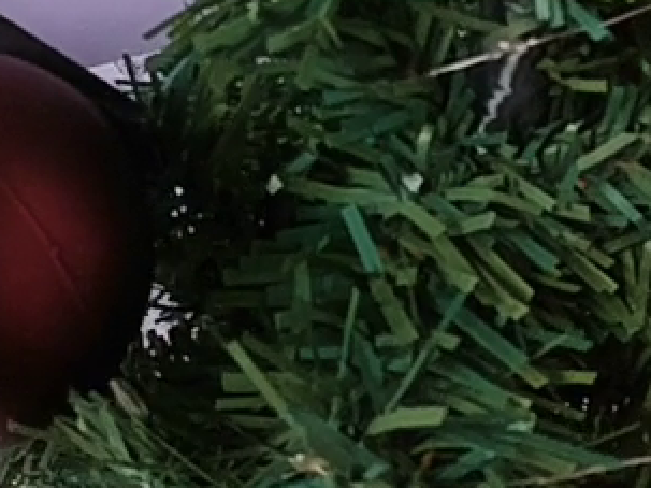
Checking: how far is the spot at pixel column 63, row 469 from my camera right now in mm?
=> 78
From the camera, how far is the spot at pixel column 606, row 84 in mm?
=> 94
Depth estimate for the spot at pixel column 486, row 48, please. In mm, please.
=> 86
how far between the spot at pixel column 265, row 211 and the spot at pixel column 606, row 84
In mm, please.
=> 49
Along the viewing direction, how far away is the spot at pixel column 566, row 18 in mm?
=> 81
What's the 3D distance the spot at pixel column 250, row 7 to the spot at pixel column 400, row 35 in mm?
=> 18
